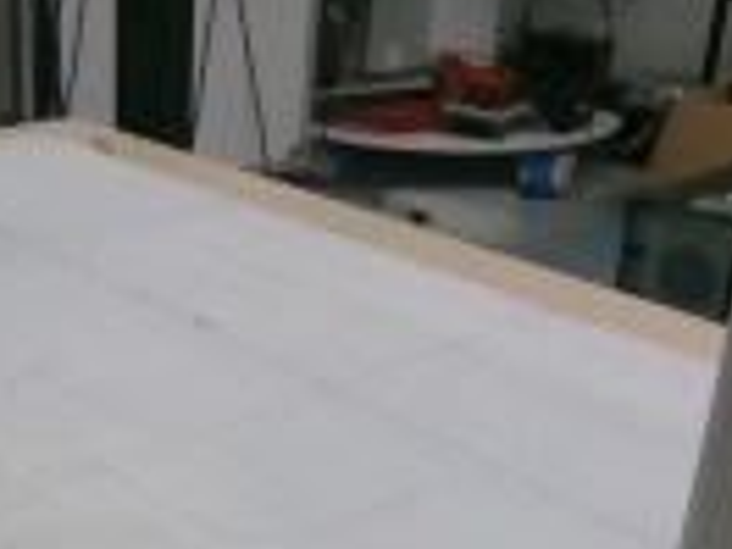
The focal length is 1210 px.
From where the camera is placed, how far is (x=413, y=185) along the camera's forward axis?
3307 mm

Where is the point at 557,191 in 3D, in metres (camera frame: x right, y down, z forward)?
(0.467, -0.207, 3.332)

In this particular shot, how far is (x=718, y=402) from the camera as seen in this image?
0.656 feet

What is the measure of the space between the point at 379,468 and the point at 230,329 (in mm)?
122

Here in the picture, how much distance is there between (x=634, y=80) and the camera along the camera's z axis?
12.798 ft

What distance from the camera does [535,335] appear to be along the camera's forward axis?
49.2 centimetres

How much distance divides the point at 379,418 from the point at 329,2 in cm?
315.4

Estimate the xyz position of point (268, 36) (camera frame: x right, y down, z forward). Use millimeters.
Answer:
(-222, -520, 2712)

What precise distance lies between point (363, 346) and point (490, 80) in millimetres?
3043

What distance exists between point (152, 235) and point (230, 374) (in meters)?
0.172

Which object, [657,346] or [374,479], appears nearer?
[374,479]

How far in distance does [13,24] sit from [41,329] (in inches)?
78.76

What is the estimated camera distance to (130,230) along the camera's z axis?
0.597 m

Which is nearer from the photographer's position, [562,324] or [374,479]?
[374,479]

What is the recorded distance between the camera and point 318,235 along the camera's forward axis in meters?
0.604

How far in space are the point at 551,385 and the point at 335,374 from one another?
0.074 m

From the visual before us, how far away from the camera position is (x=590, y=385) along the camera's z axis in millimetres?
449

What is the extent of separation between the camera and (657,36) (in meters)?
3.853

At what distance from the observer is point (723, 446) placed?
0.199 m

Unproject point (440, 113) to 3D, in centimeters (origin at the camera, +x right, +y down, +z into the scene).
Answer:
(17.9, -42.6, 341.5)
